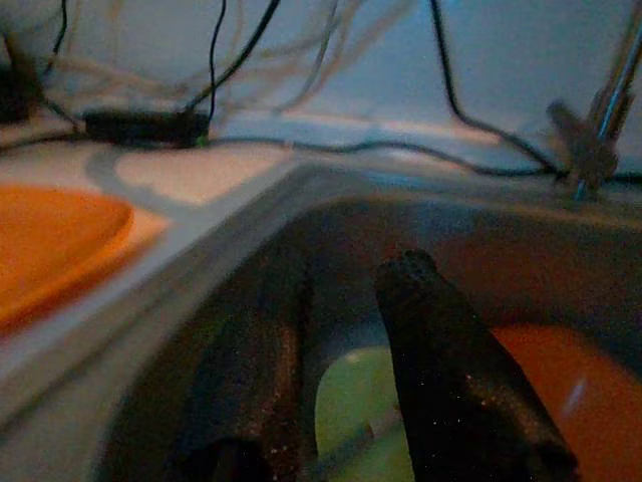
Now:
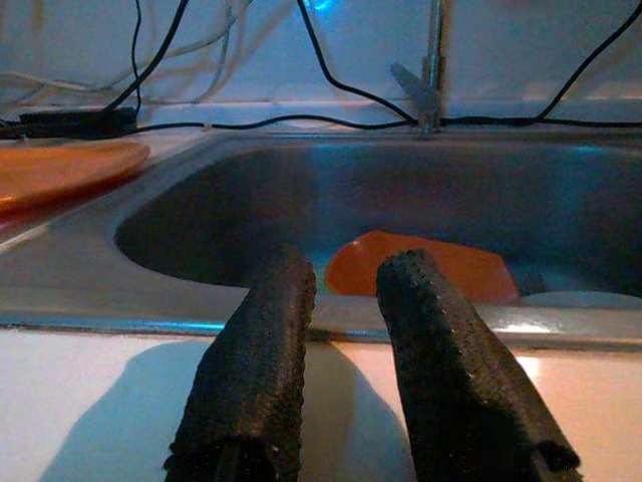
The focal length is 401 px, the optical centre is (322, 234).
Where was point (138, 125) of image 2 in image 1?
[209, 134]
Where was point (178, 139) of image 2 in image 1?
[251, 163]
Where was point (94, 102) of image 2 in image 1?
[168, 98]
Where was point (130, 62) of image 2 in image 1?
[208, 62]
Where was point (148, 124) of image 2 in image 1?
[221, 134]
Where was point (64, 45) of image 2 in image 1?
[140, 33]
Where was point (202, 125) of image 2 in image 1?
[282, 142]
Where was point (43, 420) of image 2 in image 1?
out of view
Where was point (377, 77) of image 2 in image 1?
[519, 107]
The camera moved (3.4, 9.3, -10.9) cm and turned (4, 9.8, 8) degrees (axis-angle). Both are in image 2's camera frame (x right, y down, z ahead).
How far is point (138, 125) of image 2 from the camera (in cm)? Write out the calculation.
Same point in image 1: (209, 134)
Lens distortion: small
With the camera's turn undone = (209, 134) rotated by (-4, -9.8, -8) degrees = (121, 180)
Disparity in y = 180 - 125 = 55 px
Pixels from centre = 180 - 234 = -54 px
Depth = (focal length · move down - pixels from centre · move ahead) / disparity = (401 · 9.3 - (-54) · (-10.9)) / 55 = (3729.3 - 588.6) / 55 = 3140.7 / 55 = 57.1 cm
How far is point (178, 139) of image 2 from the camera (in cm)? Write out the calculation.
Same point in image 1: (251, 163)
Lens distortion: small
With the camera's turn undone = (251, 163) rotated by (-4, -9.8, -8) degrees = (171, 205)
Disparity in y = 205 - 139 = 66 px
Pixels from centre = 205 - 234 = -29 px
Depth = (focal length · move down - pixels from centre · move ahead) / disparity = (401 · 9.3 - (-29) · (-10.9)) / 66 = (3729.3 - 316.1) / 66 = 3413.2 / 66 = 51.7 cm
